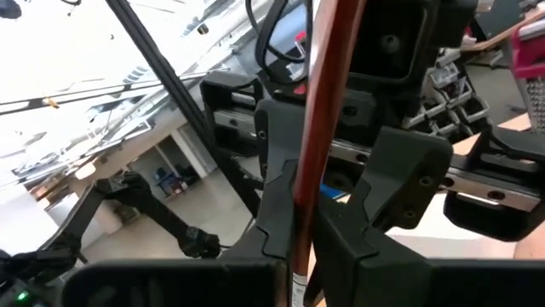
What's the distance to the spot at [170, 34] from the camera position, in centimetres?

401.9 cm

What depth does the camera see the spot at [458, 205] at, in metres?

0.155 m

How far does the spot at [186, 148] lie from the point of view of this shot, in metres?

5.027 m

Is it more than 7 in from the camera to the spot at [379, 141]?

no

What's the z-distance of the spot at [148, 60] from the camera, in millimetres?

638 mm

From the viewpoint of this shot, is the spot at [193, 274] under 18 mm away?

no

